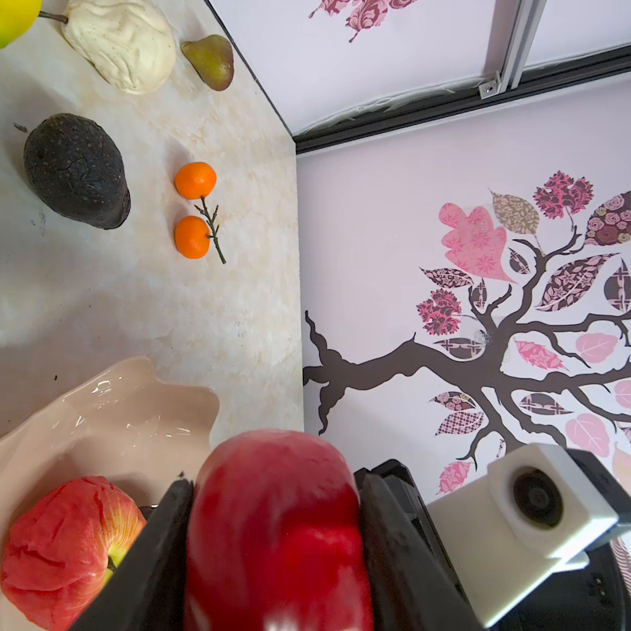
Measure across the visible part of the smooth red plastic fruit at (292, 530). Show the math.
True size ≈ 3.7 cm
Opposite edges: (188, 530), (358, 530)
Size in pixels = 358 - 188 = 170 px
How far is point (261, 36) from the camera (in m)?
0.582
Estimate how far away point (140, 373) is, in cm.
23.4
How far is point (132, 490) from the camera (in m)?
0.282
